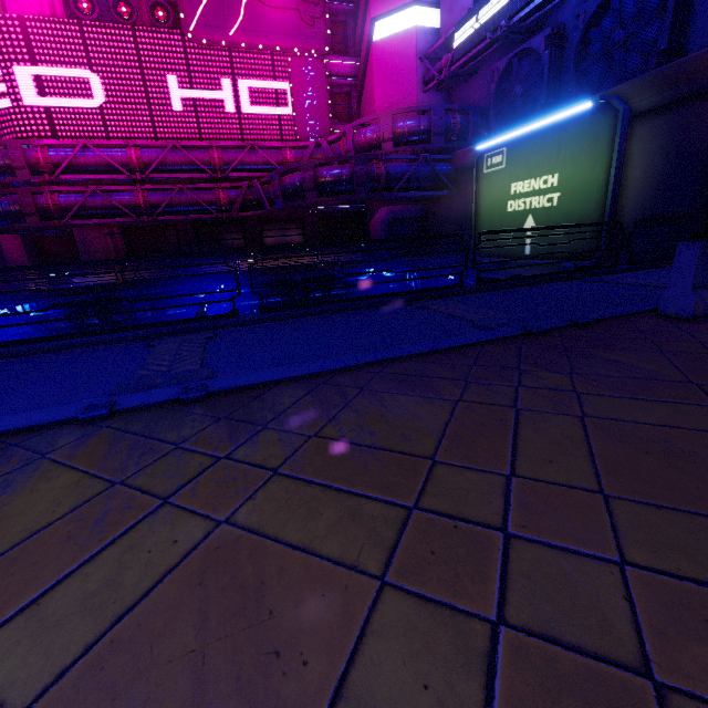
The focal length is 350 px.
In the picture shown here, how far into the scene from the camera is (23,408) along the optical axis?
3734 mm

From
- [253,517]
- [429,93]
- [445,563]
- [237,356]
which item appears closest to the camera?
[445,563]

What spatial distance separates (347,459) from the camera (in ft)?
7.48

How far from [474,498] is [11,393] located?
17.3 ft

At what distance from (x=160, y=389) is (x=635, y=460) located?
390 centimetres

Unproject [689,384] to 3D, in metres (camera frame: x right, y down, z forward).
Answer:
(2.80, 0.25, 2.95)

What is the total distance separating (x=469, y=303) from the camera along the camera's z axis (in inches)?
292

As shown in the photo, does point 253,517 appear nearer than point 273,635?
No

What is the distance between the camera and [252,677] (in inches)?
45.8

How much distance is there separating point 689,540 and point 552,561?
629mm

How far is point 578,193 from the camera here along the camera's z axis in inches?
545

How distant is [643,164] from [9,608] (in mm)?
17380

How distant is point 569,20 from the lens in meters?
16.6

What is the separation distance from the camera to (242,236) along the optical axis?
29250mm

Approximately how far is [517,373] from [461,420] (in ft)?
3.77

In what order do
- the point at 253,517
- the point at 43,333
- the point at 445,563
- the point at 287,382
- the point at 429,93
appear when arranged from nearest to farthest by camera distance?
the point at 445,563 < the point at 253,517 < the point at 287,382 < the point at 43,333 < the point at 429,93

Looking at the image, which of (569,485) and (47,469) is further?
(47,469)

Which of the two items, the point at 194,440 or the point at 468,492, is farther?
the point at 194,440

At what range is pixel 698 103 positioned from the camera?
10578 mm

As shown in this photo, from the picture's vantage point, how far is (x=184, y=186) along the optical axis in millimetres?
23859

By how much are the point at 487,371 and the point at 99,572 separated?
10.7 feet

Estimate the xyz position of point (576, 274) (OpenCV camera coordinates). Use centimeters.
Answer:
(604, -214, 959)

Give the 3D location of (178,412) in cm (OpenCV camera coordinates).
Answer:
(-155, 51, 314)
